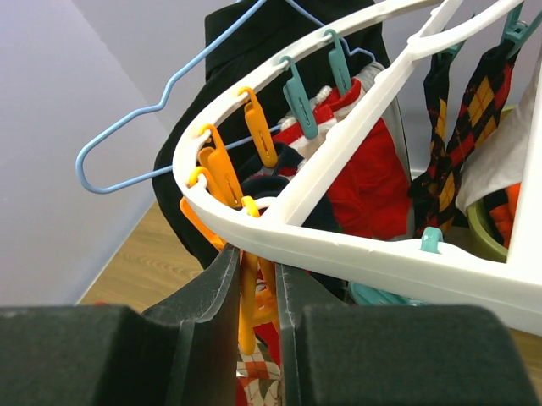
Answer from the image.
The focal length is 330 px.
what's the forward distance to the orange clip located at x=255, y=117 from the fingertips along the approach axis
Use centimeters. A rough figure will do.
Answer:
15
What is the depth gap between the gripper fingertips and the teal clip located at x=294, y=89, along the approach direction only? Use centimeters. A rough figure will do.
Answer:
19
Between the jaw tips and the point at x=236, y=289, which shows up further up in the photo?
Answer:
the jaw tips
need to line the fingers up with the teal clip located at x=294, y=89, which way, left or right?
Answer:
right
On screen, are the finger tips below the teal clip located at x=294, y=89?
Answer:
yes
